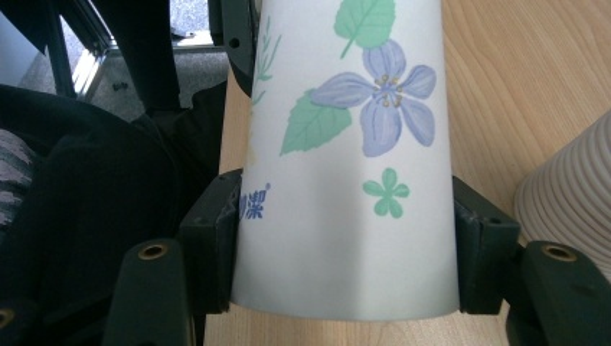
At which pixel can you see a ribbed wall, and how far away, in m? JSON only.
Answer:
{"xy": [572, 195], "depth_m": 0.154}

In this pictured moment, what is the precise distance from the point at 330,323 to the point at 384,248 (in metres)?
0.13

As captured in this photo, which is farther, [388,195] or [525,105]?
[525,105]

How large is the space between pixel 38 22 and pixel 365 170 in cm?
148.3

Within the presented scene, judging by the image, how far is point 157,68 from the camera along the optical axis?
0.45m

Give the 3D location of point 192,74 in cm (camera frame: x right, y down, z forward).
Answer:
(-43.4, -37.9, 120.4)

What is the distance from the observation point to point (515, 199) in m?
0.20

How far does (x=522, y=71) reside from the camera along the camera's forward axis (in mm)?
263

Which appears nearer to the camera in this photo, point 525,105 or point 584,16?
point 525,105

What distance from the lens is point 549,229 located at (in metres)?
0.17

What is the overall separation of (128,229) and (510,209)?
27.6 centimetres

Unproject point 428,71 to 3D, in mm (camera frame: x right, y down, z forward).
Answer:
(29, -23, 72)

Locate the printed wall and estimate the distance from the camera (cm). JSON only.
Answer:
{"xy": [346, 179], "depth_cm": 6.4}

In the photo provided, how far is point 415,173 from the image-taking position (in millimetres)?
67

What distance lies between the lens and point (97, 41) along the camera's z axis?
1301 mm

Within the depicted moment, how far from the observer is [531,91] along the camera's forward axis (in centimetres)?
25.0

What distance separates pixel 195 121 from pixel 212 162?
58 millimetres

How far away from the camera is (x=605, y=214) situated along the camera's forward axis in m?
0.14

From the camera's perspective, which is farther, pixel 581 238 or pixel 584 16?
pixel 584 16
